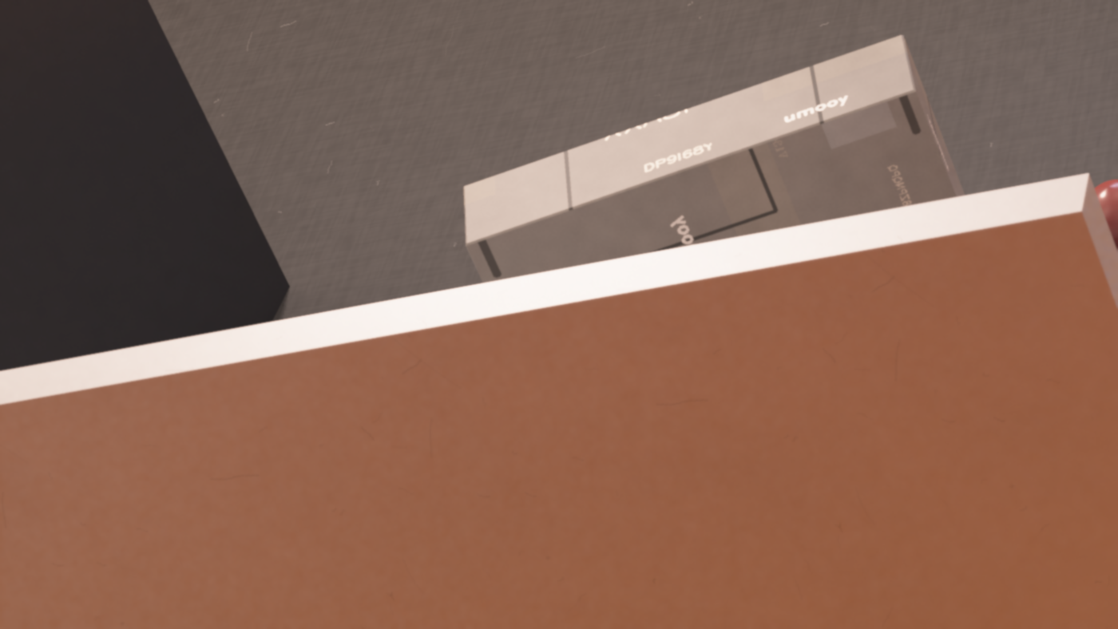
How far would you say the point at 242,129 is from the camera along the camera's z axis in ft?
8.80

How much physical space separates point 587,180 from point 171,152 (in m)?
0.56

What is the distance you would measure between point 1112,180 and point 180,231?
0.53m

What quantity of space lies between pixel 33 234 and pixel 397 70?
0.46 meters

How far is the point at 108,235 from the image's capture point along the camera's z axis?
2329 mm

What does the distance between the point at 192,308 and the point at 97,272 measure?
100 mm

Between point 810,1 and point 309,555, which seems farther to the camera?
point 810,1

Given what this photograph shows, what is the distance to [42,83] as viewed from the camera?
7.505ft

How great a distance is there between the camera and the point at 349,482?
1.45 m

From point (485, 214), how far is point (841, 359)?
1.792 ft

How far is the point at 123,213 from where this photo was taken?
2346 millimetres

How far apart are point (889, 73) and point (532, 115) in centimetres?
71.2

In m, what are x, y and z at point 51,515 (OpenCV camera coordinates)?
(-0.177, 0.070, 1.489)

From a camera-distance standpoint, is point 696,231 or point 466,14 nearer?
point 696,231

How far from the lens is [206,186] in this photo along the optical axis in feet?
7.98

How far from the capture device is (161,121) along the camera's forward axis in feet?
7.86

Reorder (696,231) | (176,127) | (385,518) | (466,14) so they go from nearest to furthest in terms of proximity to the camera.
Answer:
(385,518) < (696,231) < (176,127) < (466,14)

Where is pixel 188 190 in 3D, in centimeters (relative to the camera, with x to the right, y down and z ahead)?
(-20.9, -7.0, 241.4)

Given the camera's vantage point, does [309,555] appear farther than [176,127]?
No

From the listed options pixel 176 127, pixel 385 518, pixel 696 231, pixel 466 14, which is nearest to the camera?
pixel 385 518

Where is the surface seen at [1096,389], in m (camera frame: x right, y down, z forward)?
(0.171, 0.024, 1.358)

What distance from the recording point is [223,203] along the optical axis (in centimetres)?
244.9

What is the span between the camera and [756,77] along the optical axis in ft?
8.22
